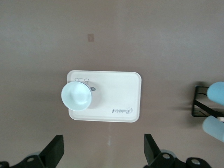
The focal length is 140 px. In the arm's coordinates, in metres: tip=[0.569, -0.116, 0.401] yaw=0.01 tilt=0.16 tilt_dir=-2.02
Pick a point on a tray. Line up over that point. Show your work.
Tray: pixel (119, 94)
Where the gripper would land: (117, 78)
Offset right in the image ≈ 0.006 m
Offset up in the image ≈ -0.072 m
Image right, in the arm's axes = (cos(yaw), sin(yaw)) = (cos(0.01), sin(0.01)) = (1.000, 0.010)
Image up, in the arm's axes = (-sin(yaw), cos(yaw)) = (-0.010, 1.000)
Move = offset right × image right + offset up × image up = 0.006 × (1.000, 0.010) + (-0.072) × (-0.010, 1.000) = (0.007, -0.072) m
New position = tip + move = (0.569, -0.116) + (0.007, -0.072) = (0.576, -0.188) m
Distance to move = √(0.007² + (-0.072)²) = 0.072 m
Lined up before the move (within 0.02 m)? 0.072 ≥ 0.02, so no
